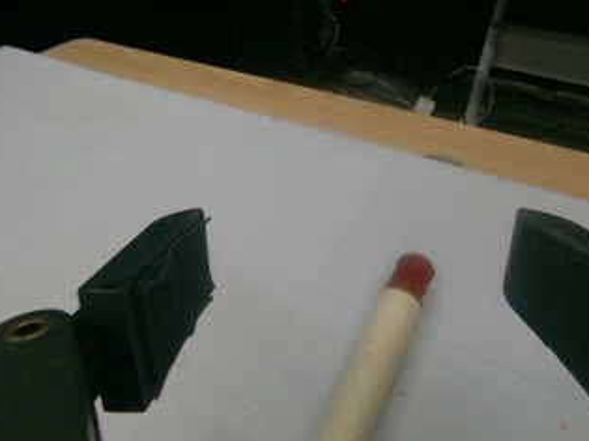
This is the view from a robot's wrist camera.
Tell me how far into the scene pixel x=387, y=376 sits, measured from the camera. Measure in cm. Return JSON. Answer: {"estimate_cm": 17.7}
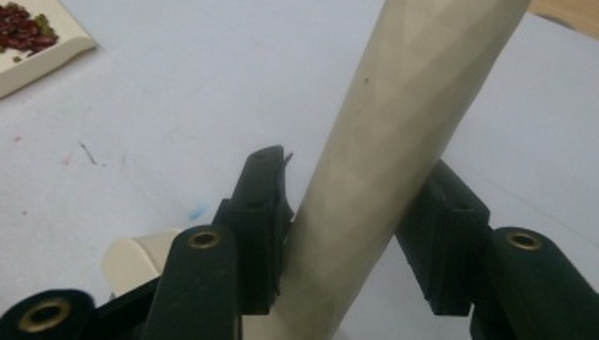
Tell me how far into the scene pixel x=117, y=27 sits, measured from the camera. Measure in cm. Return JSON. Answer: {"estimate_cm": 30.5}
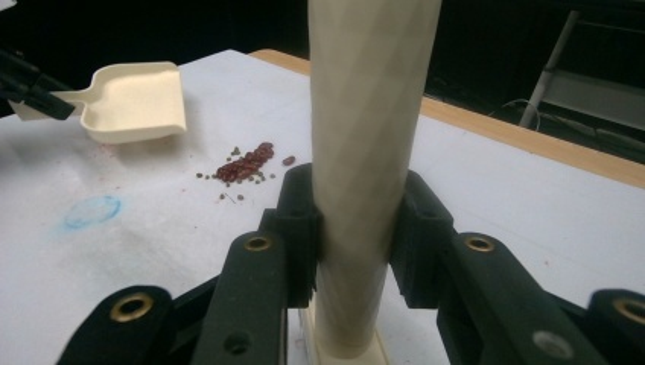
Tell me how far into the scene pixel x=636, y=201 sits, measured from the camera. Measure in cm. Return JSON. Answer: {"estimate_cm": 33.0}
